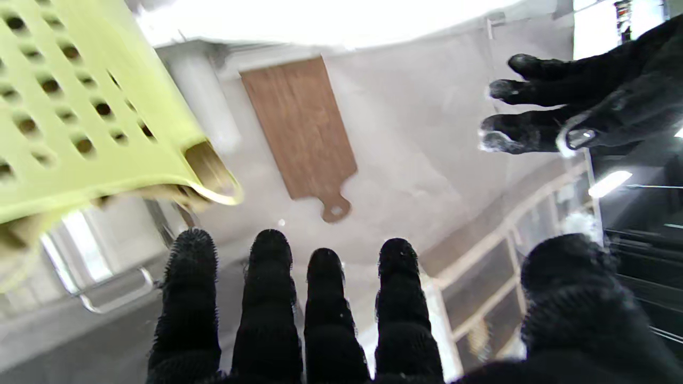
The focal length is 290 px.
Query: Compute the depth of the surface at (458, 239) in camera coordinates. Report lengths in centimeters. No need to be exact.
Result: about 73 cm
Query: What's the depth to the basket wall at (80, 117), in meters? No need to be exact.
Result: about 0.14 m
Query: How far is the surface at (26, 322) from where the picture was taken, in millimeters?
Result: about 378 mm
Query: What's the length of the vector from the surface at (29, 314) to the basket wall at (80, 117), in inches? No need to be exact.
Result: about 16 in
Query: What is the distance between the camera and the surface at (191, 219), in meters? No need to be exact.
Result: about 0.45 m
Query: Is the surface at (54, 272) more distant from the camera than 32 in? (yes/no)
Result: no
